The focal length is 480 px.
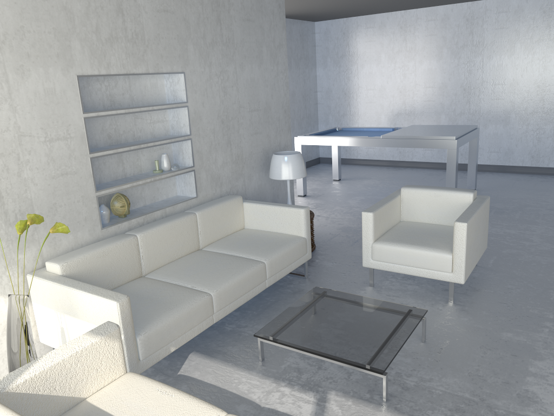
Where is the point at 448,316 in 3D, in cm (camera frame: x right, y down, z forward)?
(114, 72, 318)

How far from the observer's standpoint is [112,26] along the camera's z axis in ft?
10.2

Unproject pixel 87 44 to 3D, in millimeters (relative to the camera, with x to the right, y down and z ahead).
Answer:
(-1167, -1007, 2961)

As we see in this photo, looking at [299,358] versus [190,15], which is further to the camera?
[190,15]

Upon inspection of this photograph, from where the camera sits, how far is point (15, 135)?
2.65 metres

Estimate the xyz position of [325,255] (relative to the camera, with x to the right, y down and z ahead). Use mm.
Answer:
(447, 437, 4378)

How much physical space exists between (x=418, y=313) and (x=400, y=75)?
5.81 metres

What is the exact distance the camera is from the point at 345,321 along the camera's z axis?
9.22 ft

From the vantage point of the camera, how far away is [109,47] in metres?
3.09

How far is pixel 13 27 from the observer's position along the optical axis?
2.58 m

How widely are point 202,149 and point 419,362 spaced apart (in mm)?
2293

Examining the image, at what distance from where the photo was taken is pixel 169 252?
3381 mm

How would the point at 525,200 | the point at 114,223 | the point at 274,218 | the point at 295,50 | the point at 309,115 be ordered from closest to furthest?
the point at 114,223
the point at 274,218
the point at 525,200
the point at 295,50
the point at 309,115

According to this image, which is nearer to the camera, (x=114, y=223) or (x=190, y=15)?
(x=114, y=223)

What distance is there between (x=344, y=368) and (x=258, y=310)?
905mm

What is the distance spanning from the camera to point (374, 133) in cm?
652

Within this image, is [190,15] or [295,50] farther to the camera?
[295,50]

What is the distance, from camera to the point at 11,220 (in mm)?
2671

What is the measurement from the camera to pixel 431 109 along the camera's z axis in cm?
768

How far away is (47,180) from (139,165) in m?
0.90

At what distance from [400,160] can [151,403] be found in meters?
6.98

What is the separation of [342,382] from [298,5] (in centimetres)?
521

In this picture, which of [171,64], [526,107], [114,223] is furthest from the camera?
[526,107]
